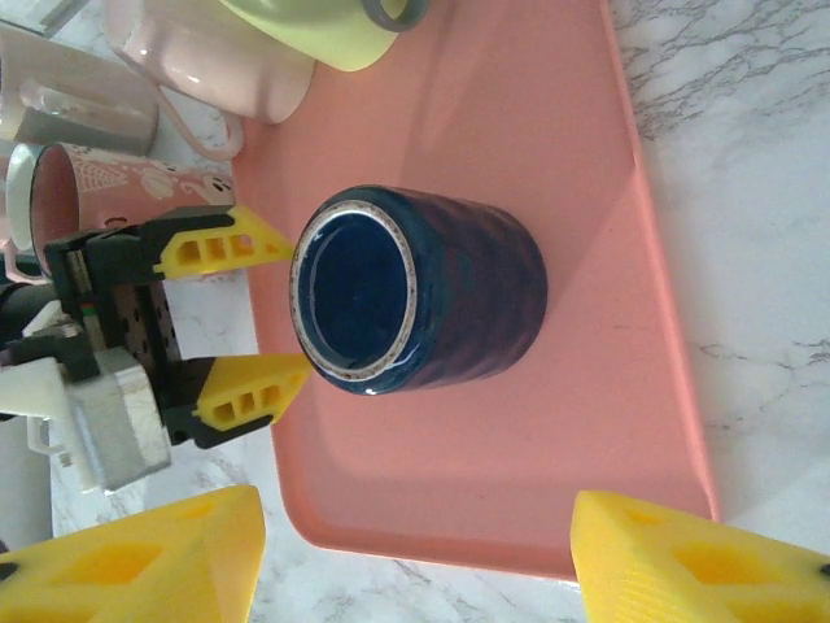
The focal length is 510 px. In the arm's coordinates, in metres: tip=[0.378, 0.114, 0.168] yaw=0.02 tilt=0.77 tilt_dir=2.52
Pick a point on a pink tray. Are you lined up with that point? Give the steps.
Pink tray: pixel (497, 104)
Where the gripper would land, going straight down: (641, 402)
Offset right in the image: about -0.065 m
Offset up in the image: about 0.139 m
Image right, in the arm's axes = (cos(yaw), sin(yaw)) = (cos(0.02), sin(0.02)) = (1.000, 0.020)
Image up, in the arm's axes = (-sin(yaw), cos(yaw)) = (-0.020, 1.000)
Move = offset right * image right + offset up * image up = -0.065 * (1.000, 0.020) + 0.139 * (-0.020, 1.000) = (-0.068, 0.138) m
New position = tip + move = (0.378, 0.114) + (-0.068, 0.138) = (0.310, 0.252) m
Length of the move = sqrt((-0.068)^2 + 0.138^2) = 0.154 m
Lined up (within 0.02 m)? 0.154 >= 0.02, so no
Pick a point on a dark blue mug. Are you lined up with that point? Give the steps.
Dark blue mug: pixel (419, 288)
Where the gripper would land, going straight down: (641, 402)
Offset right in the image: about -0.051 m
Offset up in the image: about 0.045 m
Image right, in the arm's axes = (cos(yaw), sin(yaw)) = (cos(0.02), sin(0.02)) = (1.000, 0.020)
Image up, in the arm's axes = (-sin(yaw), cos(yaw)) = (-0.020, 1.000)
Move = offset right * image right + offset up * image up = -0.051 * (1.000, 0.020) + 0.045 * (-0.020, 1.000) = (-0.052, 0.044) m
New position = tip + move = (0.378, 0.114) + (-0.052, 0.044) = (0.326, 0.158) m
Length of the move = sqrt((-0.052)^2 + 0.044^2) = 0.068 m
Lined up (within 0.02 m)? 0.068 >= 0.02, so no
